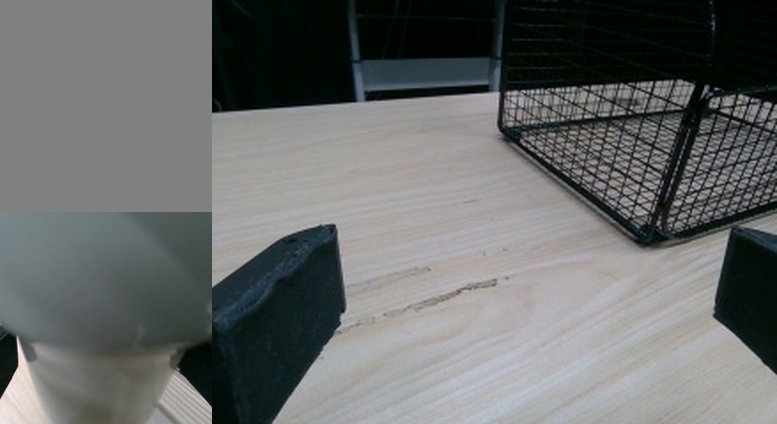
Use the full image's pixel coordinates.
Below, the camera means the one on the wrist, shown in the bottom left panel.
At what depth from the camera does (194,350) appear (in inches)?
3.55

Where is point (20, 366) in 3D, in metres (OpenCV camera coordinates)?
(-0.097, 0.055, 0.208)

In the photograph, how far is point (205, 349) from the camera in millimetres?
84

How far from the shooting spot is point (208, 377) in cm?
8.2

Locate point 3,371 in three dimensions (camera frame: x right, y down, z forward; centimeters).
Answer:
(-4.3, 2.2, 7.5)

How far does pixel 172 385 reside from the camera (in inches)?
8.17

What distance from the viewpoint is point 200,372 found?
0.285ft

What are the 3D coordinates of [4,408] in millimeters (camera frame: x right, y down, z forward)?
(-95, 86, 169)

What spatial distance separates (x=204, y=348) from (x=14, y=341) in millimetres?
82

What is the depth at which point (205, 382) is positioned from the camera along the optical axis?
84mm

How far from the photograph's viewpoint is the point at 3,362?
7.5 centimetres

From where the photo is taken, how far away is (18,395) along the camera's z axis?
7.12 inches

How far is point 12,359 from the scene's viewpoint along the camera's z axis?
3.28 inches
